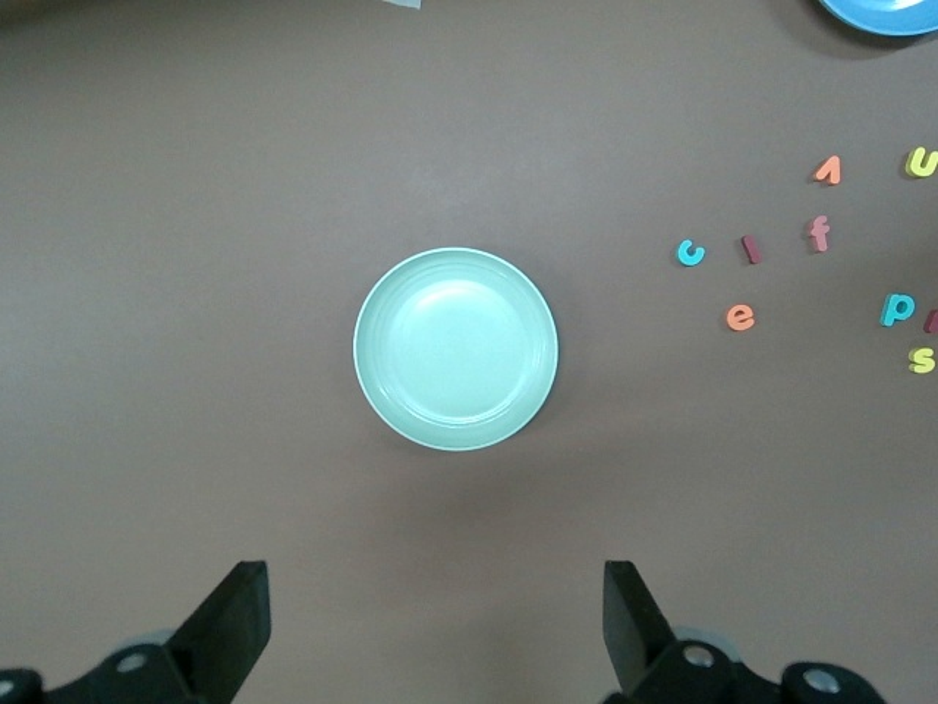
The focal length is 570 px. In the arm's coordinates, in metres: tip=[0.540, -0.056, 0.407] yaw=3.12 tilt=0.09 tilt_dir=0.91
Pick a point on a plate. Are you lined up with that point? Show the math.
Plate: pixel (455, 352)
Going straight down, the gripper lands at: (486, 353)
Gap right in the image ≈ -0.031 m
Gap up in the image ≈ 0.002 m
Image right, in the arm's axes = (cos(yaw), sin(yaw)) = (cos(3.12), sin(3.12)) = (-1.000, 0.022)
Image up, in the arm's axes = (-sin(yaw), cos(yaw)) = (-0.022, -1.000)
Move = gap right · image right + gap up · image up = -0.031 · (-1.000, 0.022) + 0.002 · (-0.022, -1.000) = (0.031, -0.003) m
New position = tip + move = (0.540, -0.056) + (0.031, -0.003) = (0.571, -0.059) m
Length of the move = √(0.031² + (-0.003)²) = 0.031 m
Lined up (within 0.02 m)? 0.031 ≥ 0.02, so no
